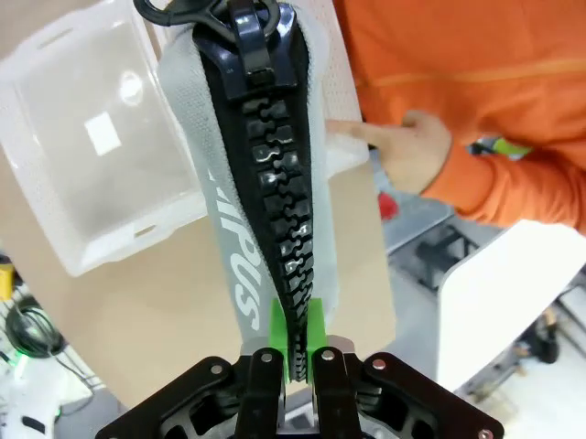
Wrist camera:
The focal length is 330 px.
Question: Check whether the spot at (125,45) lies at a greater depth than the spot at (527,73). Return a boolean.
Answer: True

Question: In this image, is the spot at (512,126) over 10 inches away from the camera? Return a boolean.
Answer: True

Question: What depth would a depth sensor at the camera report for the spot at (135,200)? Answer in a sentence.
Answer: Along the camera's viewing axis, the spot at (135,200) is 16.7 inches out.

